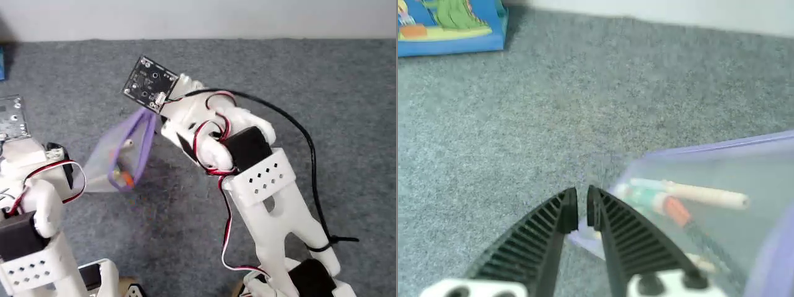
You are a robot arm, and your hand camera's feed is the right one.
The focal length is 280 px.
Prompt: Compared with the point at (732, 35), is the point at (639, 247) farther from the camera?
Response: No.

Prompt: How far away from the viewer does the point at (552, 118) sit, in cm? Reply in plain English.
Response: The point at (552, 118) appears at a camera distance of 38.2 cm.

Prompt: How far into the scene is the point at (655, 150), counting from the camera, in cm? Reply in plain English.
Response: Relative to the camera, the point at (655, 150) sits at a depth of 37.4 cm.

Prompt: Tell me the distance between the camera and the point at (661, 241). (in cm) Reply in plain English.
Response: Judging by eye, the point at (661, 241) is 9.2 cm from the camera.

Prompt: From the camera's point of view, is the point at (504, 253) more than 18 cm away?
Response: No.

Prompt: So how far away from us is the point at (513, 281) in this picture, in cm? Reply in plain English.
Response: The point at (513, 281) sits 7.9 cm from the camera.

